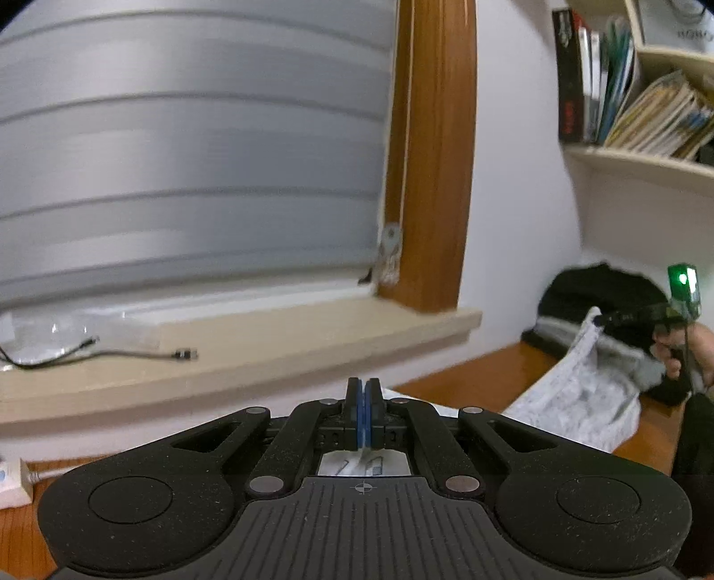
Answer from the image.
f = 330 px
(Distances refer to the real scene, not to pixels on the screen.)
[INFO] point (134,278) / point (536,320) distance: 80cm
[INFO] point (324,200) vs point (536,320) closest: point (324,200)
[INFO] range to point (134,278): 33cm
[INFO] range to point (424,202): 44cm
